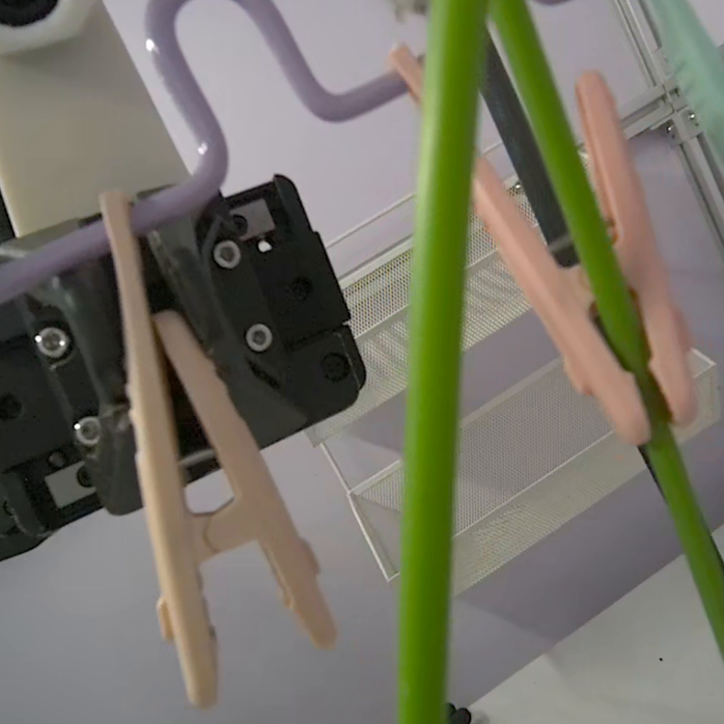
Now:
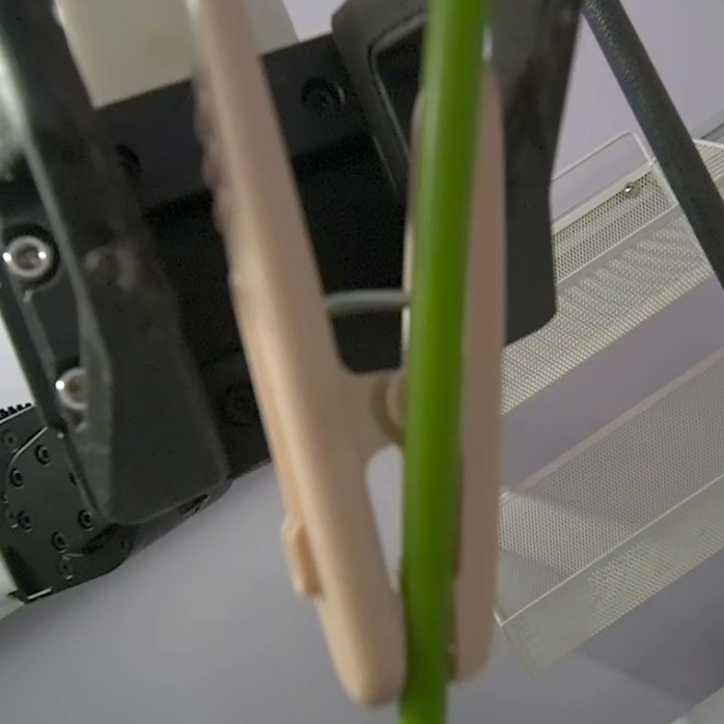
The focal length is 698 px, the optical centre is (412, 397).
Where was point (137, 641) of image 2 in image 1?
[44, 595]
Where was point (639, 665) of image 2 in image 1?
[512, 610]
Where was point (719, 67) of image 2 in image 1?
[604, 75]
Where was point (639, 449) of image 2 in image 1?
[518, 422]
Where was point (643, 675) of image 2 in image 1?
[515, 618]
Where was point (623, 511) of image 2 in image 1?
[502, 477]
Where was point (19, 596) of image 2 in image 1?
out of view
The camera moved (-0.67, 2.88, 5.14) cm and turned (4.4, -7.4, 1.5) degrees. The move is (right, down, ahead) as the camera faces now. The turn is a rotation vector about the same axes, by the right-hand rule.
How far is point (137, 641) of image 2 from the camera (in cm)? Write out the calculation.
In image 1: (44, 595)
Lens distortion: small, but non-square pixels can throw off triangulation
Depth by eye ≈ 63.1 cm
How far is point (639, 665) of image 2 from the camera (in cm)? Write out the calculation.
In image 1: (512, 610)
Lens distortion: small, but non-square pixels can throw off triangulation
Depth by eye ≈ 65.6 cm
